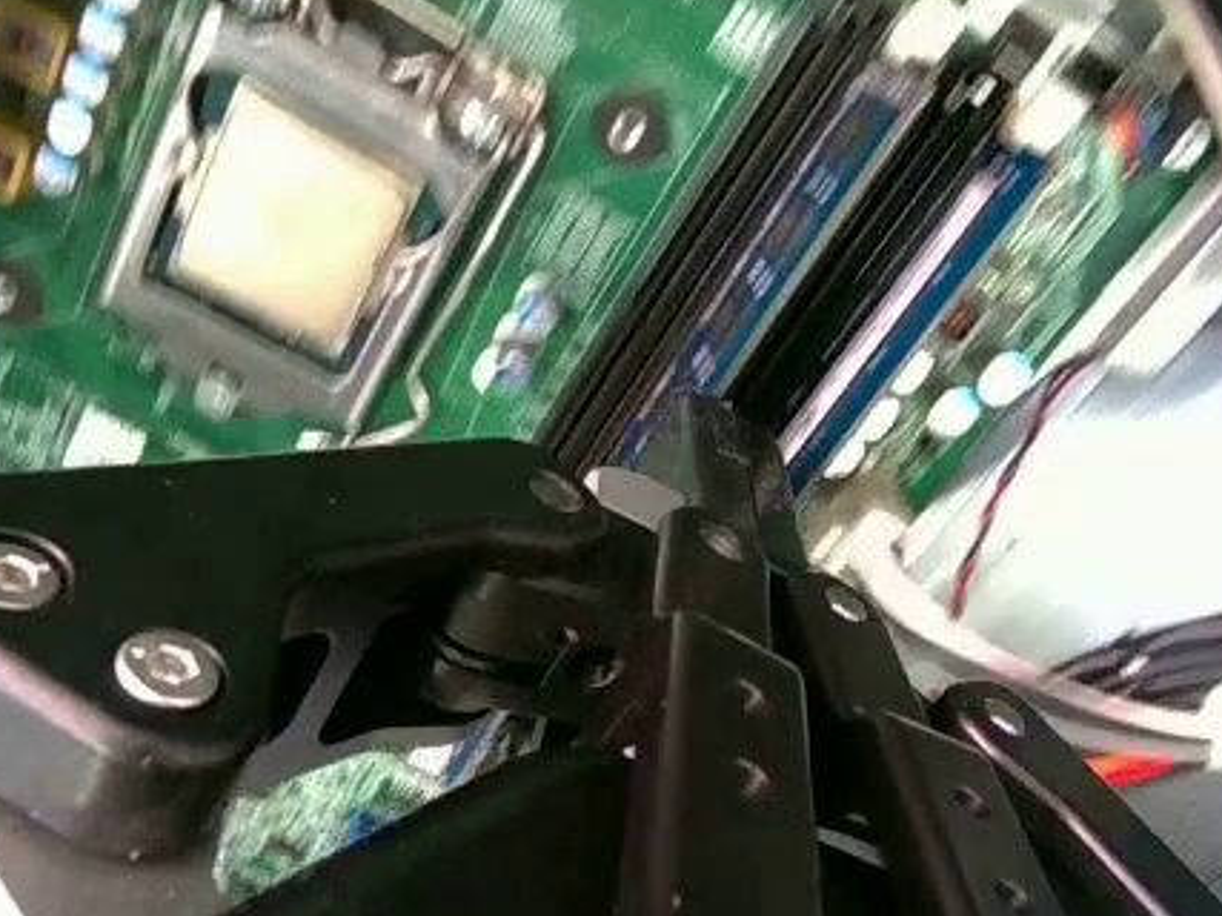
- Planning a pinch grasp on the CPU socket: how wide is it? Measure in cm. No need to be exact.
- It measures about 5 cm.
- What is the depth value of the CPU socket? Measure in cm. No need to be exact.
- Its depth is about 17 cm.
